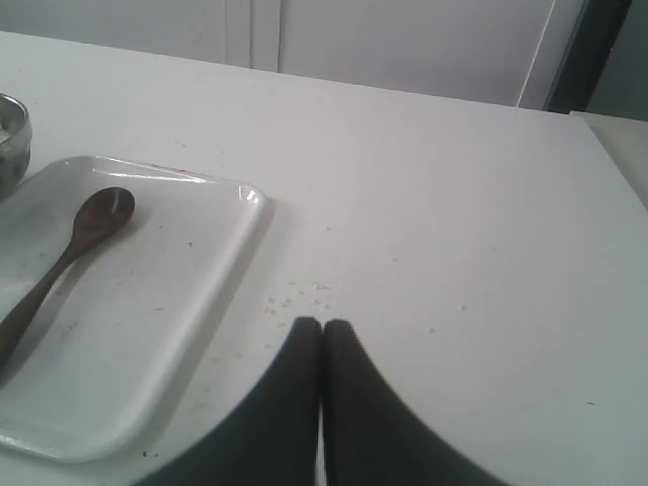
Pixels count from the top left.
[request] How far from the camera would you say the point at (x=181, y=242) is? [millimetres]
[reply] 401
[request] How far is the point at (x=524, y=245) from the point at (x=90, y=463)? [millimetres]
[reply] 354
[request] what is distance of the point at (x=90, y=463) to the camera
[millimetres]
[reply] 253
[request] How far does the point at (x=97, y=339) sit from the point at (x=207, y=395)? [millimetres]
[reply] 84
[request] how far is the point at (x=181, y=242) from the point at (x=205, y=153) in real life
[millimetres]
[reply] 152
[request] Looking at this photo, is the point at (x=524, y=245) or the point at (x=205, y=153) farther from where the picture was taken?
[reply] point at (x=205, y=153)
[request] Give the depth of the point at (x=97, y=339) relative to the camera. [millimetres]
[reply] 316
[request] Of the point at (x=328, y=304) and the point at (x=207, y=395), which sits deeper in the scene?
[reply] point at (x=328, y=304)
